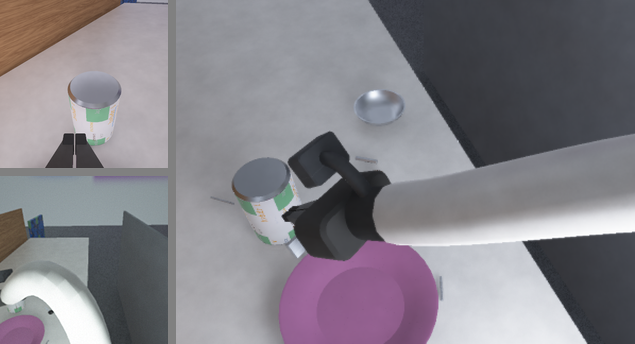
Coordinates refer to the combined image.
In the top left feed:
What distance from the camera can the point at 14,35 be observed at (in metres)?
0.421

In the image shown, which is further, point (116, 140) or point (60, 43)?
point (60, 43)

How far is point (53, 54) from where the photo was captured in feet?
1.563

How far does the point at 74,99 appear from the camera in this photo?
166 millimetres

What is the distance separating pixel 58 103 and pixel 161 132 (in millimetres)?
210

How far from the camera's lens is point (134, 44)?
0.506 metres

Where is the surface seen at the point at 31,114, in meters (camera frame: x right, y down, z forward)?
(-0.116, 0.067, 0.281)

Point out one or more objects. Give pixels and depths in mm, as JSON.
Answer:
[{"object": "can", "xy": [94, 105], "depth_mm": 157}]

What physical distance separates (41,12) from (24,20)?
84 mm

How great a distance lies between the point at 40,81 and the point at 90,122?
9.36 inches

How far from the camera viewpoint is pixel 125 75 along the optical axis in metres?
0.368

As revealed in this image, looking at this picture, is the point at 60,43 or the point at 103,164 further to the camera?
the point at 60,43

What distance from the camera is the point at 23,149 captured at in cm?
22.6

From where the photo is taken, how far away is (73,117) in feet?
0.652

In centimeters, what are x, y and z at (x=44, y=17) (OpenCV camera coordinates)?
(-15.3, -25.6, 49.8)

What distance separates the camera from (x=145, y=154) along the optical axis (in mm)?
216

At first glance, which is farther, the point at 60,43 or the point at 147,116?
the point at 60,43

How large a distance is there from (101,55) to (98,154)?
32.2 centimetres
